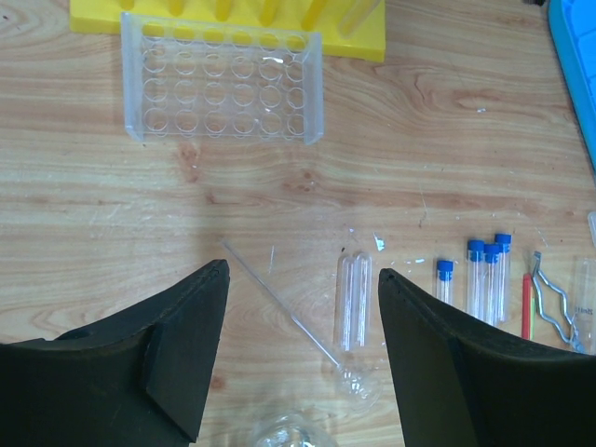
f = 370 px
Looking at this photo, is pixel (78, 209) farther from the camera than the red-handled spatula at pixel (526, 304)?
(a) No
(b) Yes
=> a
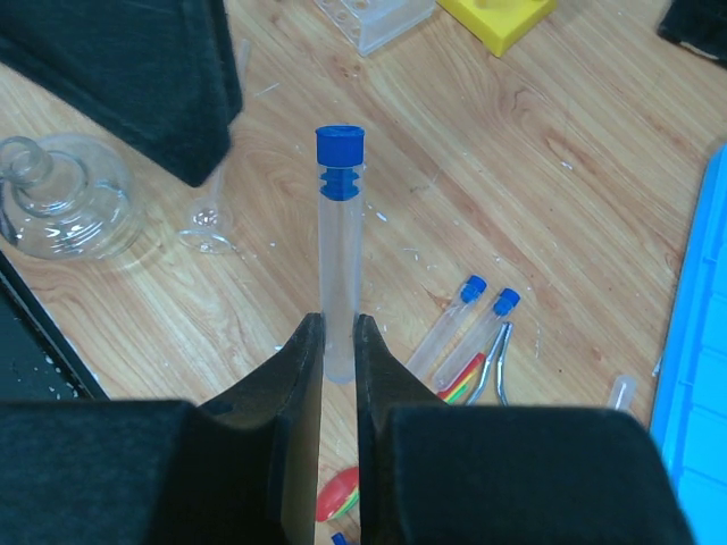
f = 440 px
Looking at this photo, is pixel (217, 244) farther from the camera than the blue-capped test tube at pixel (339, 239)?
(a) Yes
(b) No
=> a
